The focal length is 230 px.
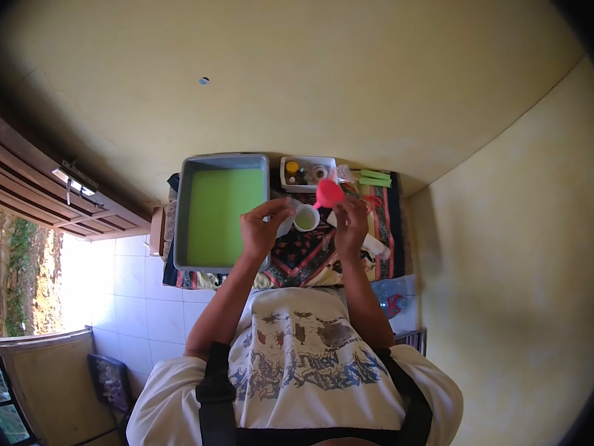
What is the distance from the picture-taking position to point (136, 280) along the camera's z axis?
1.34 metres

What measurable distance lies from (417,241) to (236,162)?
3.632 feet

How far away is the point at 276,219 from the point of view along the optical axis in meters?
0.44

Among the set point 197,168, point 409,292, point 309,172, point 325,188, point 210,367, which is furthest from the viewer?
point 409,292

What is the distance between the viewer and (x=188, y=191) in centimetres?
75.5

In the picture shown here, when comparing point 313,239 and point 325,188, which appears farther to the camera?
point 313,239

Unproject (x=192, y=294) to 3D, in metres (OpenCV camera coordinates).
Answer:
(-0.683, 0.470, 1.343)

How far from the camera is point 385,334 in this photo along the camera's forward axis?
44.1 cm

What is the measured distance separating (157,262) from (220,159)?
107.2 centimetres

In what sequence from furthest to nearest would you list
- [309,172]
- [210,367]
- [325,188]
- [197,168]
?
1. [309,172]
2. [197,168]
3. [325,188]
4. [210,367]

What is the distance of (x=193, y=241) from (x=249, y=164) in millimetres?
364

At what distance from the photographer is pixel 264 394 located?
211 mm

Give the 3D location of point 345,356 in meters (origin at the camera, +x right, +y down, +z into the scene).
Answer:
(0.072, 0.192, 0.284)

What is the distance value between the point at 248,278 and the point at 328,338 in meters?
0.19

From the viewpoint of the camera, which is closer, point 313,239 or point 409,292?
point 313,239

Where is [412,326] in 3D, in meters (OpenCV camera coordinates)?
(0.712, 0.623, 1.161)

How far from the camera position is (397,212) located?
911mm

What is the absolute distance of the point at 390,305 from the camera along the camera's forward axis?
103.6cm

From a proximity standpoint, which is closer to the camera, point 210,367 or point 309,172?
point 210,367

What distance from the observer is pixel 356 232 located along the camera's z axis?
522mm

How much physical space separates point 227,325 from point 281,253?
16.70 inches

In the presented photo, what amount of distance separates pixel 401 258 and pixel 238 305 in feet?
2.33

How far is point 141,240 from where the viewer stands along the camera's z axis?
1385 millimetres
